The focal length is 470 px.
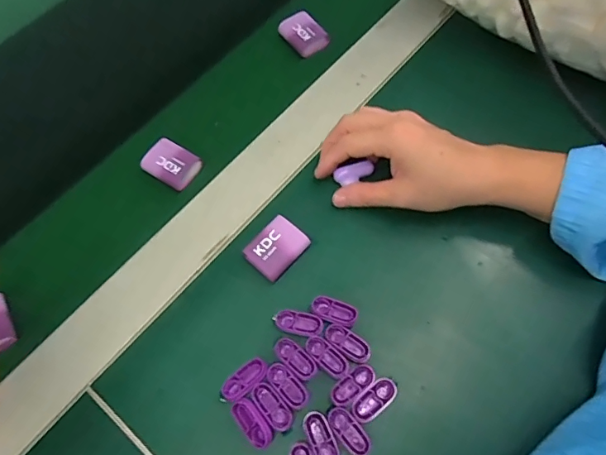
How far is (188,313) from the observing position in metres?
0.35

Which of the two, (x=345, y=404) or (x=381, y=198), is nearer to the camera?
(x=345, y=404)

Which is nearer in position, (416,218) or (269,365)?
(269,365)

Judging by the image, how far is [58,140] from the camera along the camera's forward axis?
65.3 centimetres

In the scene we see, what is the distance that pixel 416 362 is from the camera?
330 millimetres

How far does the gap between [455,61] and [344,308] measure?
0.26 meters

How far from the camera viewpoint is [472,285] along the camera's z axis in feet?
1.16

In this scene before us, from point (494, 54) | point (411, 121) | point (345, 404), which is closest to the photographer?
point (345, 404)

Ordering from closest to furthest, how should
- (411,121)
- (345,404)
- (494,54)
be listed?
(345,404), (411,121), (494,54)

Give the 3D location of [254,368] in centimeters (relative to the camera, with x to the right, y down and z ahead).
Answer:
(-3.4, 9.7, 32.3)

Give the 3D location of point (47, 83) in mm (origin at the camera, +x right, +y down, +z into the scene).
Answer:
(-343, -194, 628)

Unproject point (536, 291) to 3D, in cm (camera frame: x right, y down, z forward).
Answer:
(17.3, 4.7, 34.6)

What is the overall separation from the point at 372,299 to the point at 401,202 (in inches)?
3.02

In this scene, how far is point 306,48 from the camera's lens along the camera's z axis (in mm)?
457

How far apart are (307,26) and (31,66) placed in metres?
0.39

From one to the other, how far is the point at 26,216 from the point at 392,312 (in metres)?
0.53

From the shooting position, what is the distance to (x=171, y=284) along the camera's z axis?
35.9 centimetres

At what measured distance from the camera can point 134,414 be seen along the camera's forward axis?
1.047ft

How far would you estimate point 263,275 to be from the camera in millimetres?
356

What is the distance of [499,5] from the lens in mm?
388

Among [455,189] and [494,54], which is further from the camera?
[494,54]

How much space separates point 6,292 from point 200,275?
156 mm

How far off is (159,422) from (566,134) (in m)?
0.41
